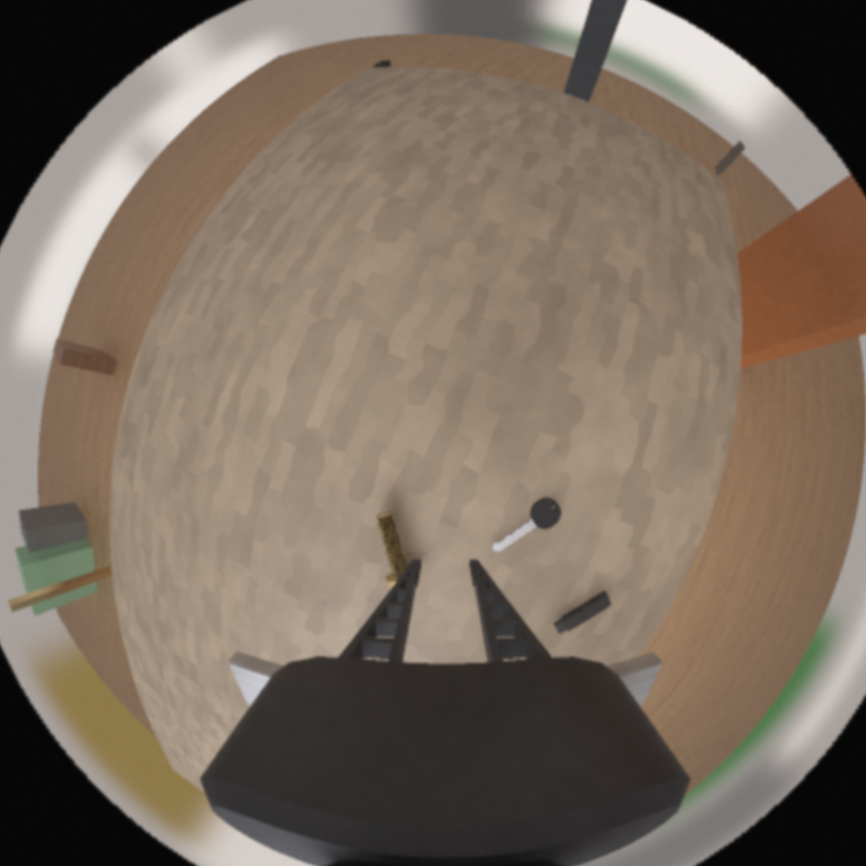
Prompt: How far must the fingertips go to be at the bolt at <391, 547>? No need to be exact. Reply in plain English.
Response: Distance is 2 inches.

Prompt: How far must the fingertips go to be at the plug at <583, 612>? No need to be exact. Reply in plain English.
Response: Distance is 5 inches.

Prompt: How far must the fingertips go to be at the key at <537, 520>? No need to be exact. Reply in plain English.
Response: Distance is 3 inches.

Prompt: How far must the fingertips go to be at the surface at <513, 479>? No need to be exact. Reply in plain English.
Response: Distance is 3 inches.

Prompt: How far must the fingertips go to be at the surface at <420, 604>? No need to be exact. Reply in plain English.
Response: Distance is 3 inches.

